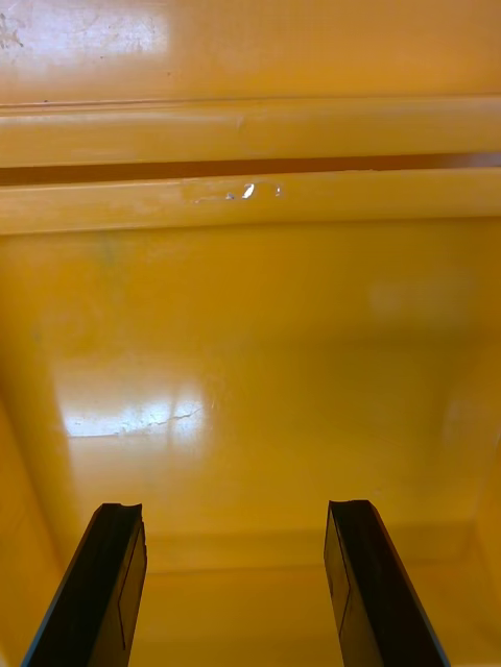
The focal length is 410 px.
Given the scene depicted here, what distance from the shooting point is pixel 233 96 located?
172mm

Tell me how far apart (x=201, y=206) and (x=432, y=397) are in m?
0.19

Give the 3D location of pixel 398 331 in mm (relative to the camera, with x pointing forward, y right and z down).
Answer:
(221, 85, 5)

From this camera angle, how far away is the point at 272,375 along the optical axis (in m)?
0.23

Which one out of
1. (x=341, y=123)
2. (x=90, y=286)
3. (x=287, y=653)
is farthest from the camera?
(x=287, y=653)

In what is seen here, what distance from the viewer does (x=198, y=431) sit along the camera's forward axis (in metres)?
0.25

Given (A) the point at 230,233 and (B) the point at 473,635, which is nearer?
(A) the point at 230,233

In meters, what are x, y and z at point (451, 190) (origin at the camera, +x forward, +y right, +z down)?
(0.128, 0.066, -0.042)

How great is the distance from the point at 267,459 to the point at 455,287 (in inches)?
5.85

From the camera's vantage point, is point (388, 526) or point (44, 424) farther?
point (388, 526)

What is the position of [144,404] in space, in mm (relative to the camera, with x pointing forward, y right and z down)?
(240, -56, 48)

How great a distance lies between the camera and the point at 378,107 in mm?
122

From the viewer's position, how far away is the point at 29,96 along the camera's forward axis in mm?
171

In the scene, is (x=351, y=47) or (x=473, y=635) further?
(x=473, y=635)

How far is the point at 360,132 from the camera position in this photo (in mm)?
121

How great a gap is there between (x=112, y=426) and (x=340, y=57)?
0.22m

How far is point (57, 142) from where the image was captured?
120mm

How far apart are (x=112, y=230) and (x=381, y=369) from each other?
0.17m

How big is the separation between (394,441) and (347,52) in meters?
0.21

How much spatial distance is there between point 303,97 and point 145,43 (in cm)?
6.8

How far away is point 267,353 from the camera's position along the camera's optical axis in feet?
0.74

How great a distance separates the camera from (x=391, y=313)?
8.53 inches

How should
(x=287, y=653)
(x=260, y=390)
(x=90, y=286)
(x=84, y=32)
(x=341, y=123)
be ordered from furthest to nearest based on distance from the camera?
(x=287, y=653), (x=260, y=390), (x=90, y=286), (x=84, y=32), (x=341, y=123)
